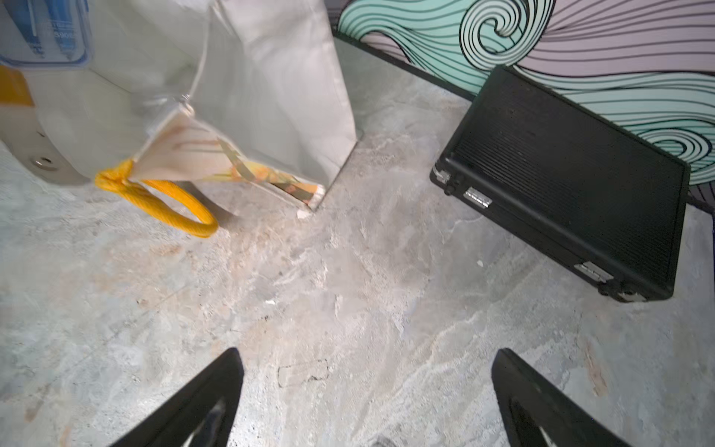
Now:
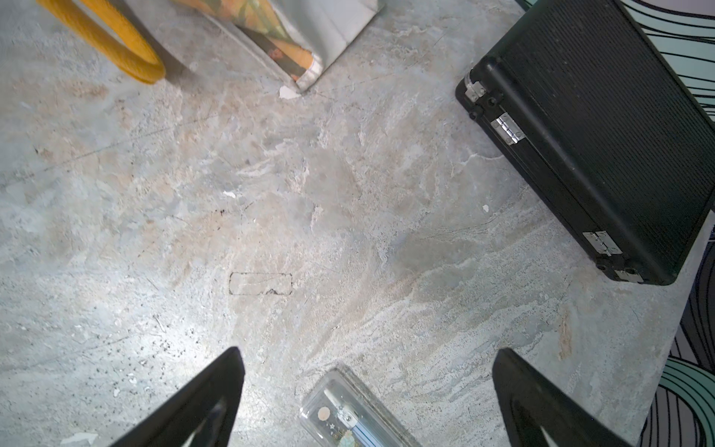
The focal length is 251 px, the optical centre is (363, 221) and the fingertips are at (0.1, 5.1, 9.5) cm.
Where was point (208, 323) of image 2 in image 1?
[265, 417]
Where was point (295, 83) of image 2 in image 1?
[307, 206]
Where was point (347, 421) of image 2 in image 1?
out of view
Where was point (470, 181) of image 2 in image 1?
[461, 243]
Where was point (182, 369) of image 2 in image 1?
out of view
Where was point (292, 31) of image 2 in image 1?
[301, 180]
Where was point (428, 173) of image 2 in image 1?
[423, 246]
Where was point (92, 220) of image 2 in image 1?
[175, 346]
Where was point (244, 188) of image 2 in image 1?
[281, 294]
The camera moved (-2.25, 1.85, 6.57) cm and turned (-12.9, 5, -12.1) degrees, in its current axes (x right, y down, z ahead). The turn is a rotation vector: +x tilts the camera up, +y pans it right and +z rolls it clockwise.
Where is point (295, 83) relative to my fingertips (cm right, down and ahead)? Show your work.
In image 1: (307, 206)
Lens distortion: small, but non-square pixels can throw off triangulation
Depth by eye ≈ 26.1 cm
Right of the camera ≈ -7.1 cm
Down from the camera ≈ -13.4 cm
Offset = (right, down, depth) - fingertips = (-7.1, -13.4, 26.1) - (0.1, 5.1, 9.5) = (-7.2, -18.5, 16.6) cm
Between the fingers? no
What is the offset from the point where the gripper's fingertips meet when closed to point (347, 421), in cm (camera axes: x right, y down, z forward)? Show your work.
In image 1: out of view, so can't triangulate
Depth by eye ≈ 22.9 cm
Right of the camera ≈ -1.5 cm
Down from the camera ≈ 17.0 cm
Offset = (right, down, depth) - fingertips = (-1.5, 17.0, 22.9) - (0.1, 5.1, 9.5) = (-1.6, 11.9, 13.4) cm
Between the fingers? no
